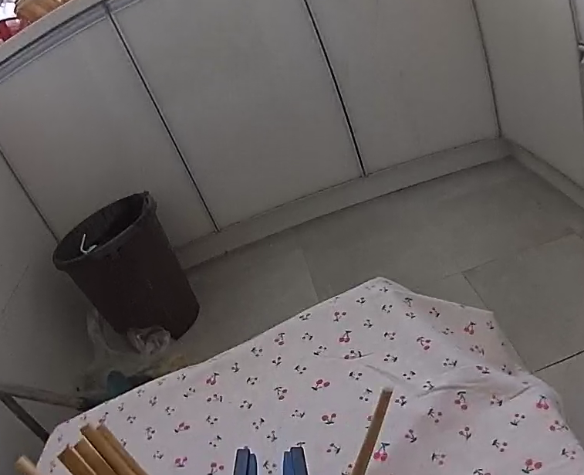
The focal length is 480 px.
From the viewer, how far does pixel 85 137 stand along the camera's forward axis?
3.404 feet

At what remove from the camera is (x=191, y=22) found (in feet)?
3.157

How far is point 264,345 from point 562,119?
0.796 metres

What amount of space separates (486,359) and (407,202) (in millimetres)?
797

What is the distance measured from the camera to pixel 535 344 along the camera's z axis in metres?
0.707

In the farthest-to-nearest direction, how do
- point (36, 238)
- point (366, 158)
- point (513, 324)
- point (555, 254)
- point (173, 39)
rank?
1. point (366, 158)
2. point (36, 238)
3. point (173, 39)
4. point (555, 254)
5. point (513, 324)

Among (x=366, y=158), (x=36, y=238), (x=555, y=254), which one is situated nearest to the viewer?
(x=555, y=254)

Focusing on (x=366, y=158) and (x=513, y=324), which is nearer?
(x=513, y=324)

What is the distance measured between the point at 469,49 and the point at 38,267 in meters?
1.159

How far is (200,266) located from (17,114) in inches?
24.82

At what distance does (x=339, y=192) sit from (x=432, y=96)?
34.9 cm

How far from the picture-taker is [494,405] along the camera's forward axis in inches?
14.39

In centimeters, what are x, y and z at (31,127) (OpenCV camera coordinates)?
(-60.5, -29.3, 99.9)

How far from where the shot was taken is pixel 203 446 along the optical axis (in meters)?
0.419

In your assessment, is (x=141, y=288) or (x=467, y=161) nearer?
(x=141, y=288)

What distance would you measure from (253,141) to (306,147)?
128 millimetres

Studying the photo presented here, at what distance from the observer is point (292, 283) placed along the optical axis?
42.23 inches

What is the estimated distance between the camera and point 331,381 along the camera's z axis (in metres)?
0.439

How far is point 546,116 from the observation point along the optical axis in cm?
92.7

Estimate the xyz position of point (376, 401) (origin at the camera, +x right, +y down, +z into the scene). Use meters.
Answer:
(0.076, 0.143, 0.400)

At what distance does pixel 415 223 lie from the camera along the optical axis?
1.120m

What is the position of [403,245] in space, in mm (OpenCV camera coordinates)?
(252, 13, 1060)

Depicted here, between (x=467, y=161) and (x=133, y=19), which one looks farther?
(x=467, y=161)
